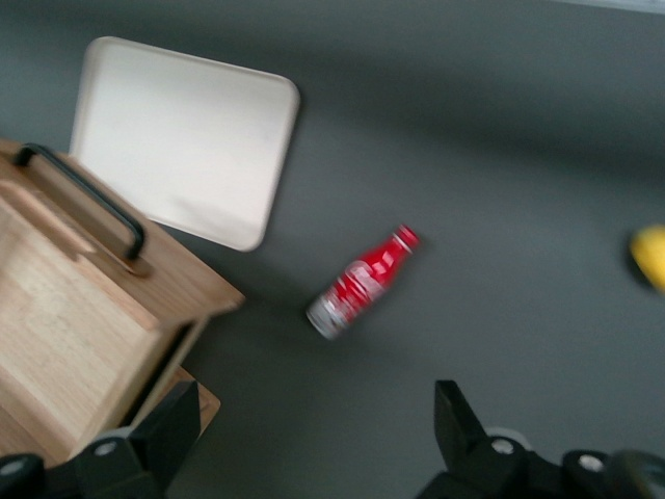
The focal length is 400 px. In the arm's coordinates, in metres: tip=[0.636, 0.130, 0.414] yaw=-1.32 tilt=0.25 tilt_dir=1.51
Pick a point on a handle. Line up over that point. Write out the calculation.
Handle: at (28, 150)
Spot straight below the gripper: (404, 270)
Offset right in the image: about -0.349 m
Offset up in the image: about 0.148 m
Image right, in the arm's axes = (cos(yaw), sin(yaw)) = (cos(-1.32), sin(-1.32)) = (0.248, -0.969)
Image up, in the arm's axes = (-sin(yaw), cos(yaw)) = (0.969, 0.248)
Move = offset right * image right + offset up * image up = -0.349 * (0.248, -0.969) + 0.148 * (0.969, 0.248) = (0.057, 0.375) m
Target = tip + move = (0.636, 0.130) + (0.057, 0.375) = (0.693, 0.505) m
Distance to move = sqrt(0.057^2 + 0.375^2) = 0.379 m
Already lined up (within 0.02 m)? 0.379 >= 0.02, so no
